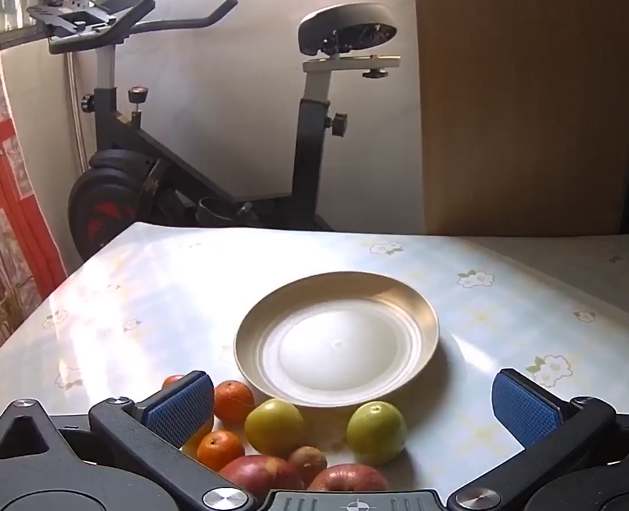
1. Find the distance between the empty plate located at (252, 330) and the camera. Use inches.
16.7 inches
2. Can you tell if point (219, 329) is more than 10 inches away from the camera?
Yes
3. what is distance of point (486, 141) to the camera
Use inches.
20.7 inches
